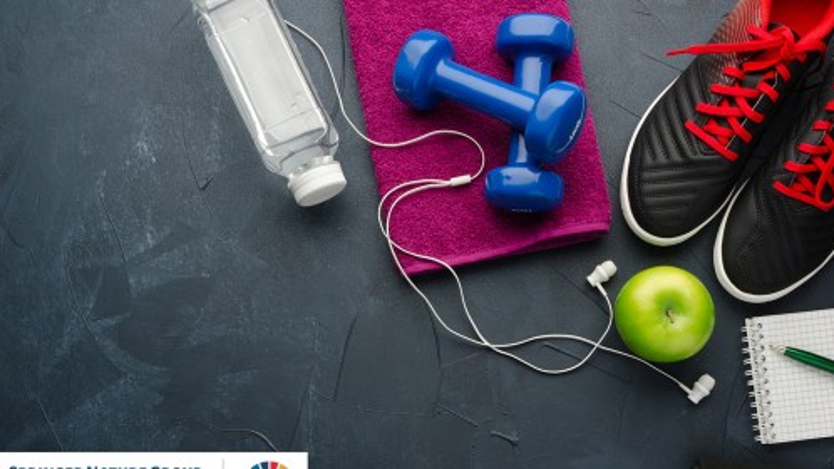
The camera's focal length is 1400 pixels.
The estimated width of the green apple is 7.4 cm.
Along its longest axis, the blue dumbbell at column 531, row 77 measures 15.3 cm.
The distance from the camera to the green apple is 103.9 cm.
